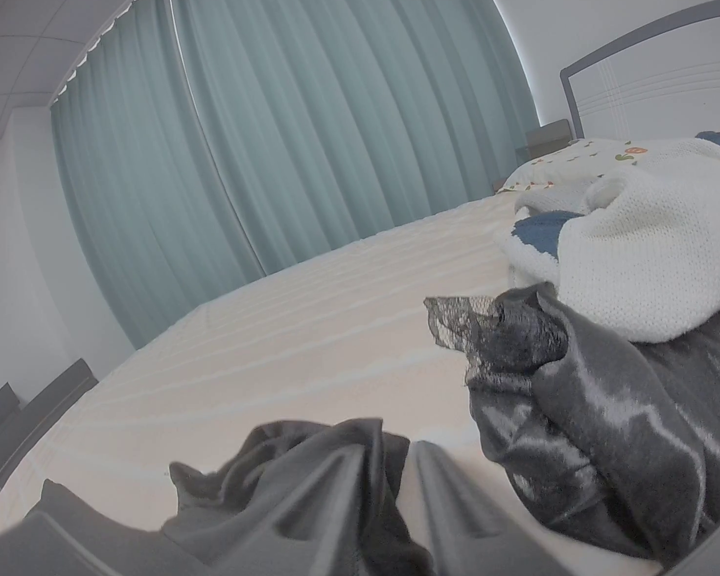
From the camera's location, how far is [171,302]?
1.629m

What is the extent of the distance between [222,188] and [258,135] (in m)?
0.357

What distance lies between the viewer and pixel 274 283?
2.775 ft

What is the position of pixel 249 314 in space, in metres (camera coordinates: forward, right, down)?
(0.559, -0.254, 0.057)

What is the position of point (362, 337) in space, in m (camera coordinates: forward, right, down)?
(0.249, 0.002, 0.049)

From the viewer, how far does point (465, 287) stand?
0.261m

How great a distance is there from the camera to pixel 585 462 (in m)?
0.052

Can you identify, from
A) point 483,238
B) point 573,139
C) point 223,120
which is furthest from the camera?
point 223,120

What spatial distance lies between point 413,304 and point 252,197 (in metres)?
1.369

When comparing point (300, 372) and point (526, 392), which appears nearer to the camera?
point (526, 392)

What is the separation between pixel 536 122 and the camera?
3.482 ft

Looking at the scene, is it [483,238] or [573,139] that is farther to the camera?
[573,139]

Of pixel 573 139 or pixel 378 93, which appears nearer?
pixel 573 139

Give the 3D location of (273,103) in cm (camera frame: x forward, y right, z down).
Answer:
(116.5, -46.6, -97.8)

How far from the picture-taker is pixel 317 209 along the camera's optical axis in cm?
133.5

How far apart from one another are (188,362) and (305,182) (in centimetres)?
111.6

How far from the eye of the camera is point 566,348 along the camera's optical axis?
72 mm

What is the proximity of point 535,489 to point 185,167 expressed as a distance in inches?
73.55

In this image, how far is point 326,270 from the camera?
27.15 inches

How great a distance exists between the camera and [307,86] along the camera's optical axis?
1.121 meters

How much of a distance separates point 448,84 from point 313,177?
2.747 ft

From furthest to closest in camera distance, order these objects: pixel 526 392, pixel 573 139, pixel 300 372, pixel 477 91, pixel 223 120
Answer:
pixel 223 120 > pixel 477 91 > pixel 573 139 > pixel 300 372 > pixel 526 392

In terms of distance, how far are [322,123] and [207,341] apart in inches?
46.37
